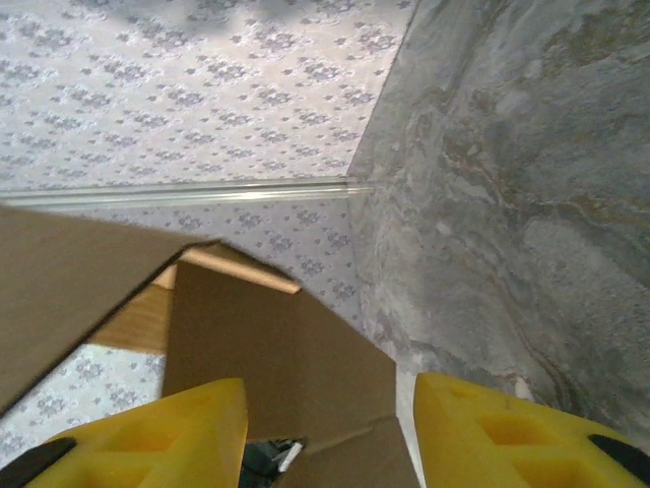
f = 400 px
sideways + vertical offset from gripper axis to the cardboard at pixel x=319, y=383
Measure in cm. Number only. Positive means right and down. -0.4, 5.1
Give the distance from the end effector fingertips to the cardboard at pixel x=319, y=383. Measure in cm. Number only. 7.5
